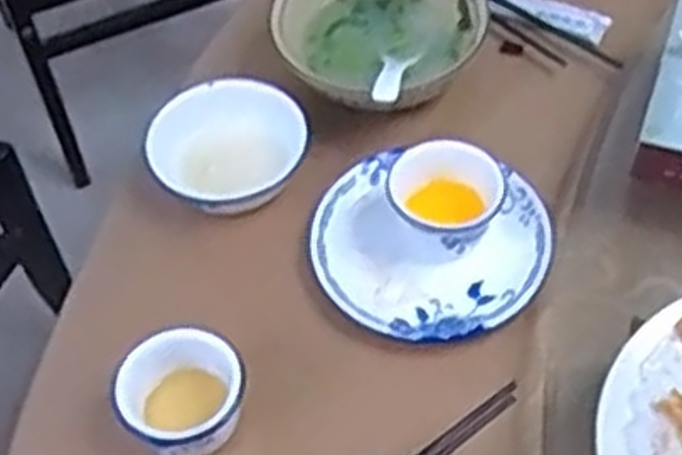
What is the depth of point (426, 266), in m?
0.74
